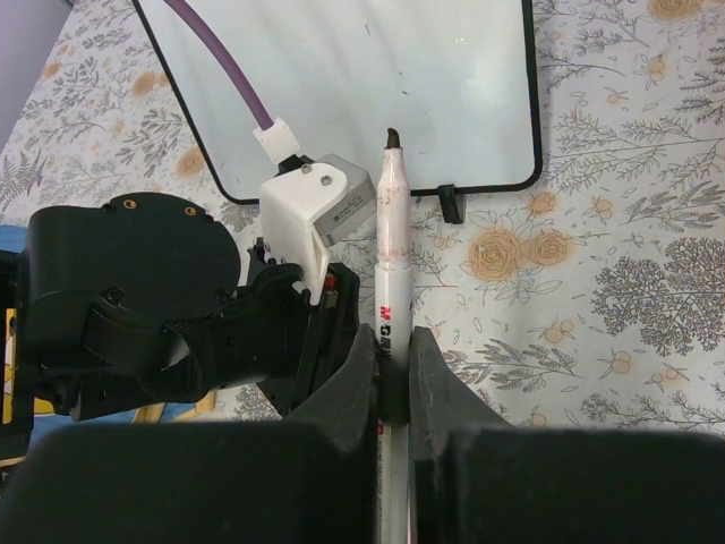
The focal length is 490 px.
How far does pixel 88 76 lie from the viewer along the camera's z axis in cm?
72.8

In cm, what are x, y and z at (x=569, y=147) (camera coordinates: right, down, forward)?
(16.7, -10.0, 38.3)

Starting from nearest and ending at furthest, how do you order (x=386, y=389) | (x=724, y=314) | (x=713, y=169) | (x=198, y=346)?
(x=386, y=389)
(x=198, y=346)
(x=724, y=314)
(x=713, y=169)

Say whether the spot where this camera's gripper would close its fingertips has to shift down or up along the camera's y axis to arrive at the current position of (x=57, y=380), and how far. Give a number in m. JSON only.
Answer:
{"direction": "down", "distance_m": 0.029}

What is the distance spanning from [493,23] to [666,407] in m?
0.266

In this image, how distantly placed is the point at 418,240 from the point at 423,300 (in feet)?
0.175

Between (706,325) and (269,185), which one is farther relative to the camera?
(706,325)

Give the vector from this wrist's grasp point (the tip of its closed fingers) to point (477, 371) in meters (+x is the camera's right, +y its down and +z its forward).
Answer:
(0.073, 0.052, 0.203)

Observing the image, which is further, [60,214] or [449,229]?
[449,229]

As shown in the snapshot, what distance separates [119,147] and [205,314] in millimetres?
538

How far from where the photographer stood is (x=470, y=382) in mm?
351

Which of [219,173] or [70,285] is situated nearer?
[70,285]

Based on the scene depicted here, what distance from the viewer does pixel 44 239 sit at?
0.558 ft

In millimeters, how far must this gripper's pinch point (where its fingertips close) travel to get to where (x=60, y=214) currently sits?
122

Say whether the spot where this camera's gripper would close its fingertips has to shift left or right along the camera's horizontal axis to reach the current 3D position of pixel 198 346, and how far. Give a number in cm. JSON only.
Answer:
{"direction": "left", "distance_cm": 7.9}

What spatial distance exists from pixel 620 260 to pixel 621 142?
99 mm

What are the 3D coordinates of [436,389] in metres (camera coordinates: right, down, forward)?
(0.014, 0.023, 0.093)

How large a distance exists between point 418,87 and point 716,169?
0.222 metres

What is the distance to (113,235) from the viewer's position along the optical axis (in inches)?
7.04

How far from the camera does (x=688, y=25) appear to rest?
0.377 meters

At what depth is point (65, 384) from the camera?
0.751ft

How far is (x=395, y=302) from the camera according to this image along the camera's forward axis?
0.405 feet

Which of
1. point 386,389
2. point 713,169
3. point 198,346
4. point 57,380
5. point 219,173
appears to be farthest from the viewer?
point 219,173

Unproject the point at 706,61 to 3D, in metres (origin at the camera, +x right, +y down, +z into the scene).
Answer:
(0.269, -0.165, 0.361)

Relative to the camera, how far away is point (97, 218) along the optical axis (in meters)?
0.179

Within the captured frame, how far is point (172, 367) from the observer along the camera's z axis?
213mm

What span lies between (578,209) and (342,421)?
33.8cm
